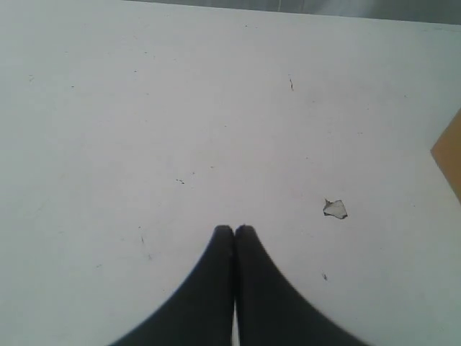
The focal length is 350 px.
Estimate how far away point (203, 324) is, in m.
0.065
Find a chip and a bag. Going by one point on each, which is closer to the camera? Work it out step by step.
Chip: at (335, 209), depth: about 29.2 cm
Bag: at (450, 158), depth: about 32.5 cm
Depths: 29.2 < 32.5
Closer: chip
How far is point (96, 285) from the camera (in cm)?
22.9
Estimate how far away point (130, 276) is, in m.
0.235
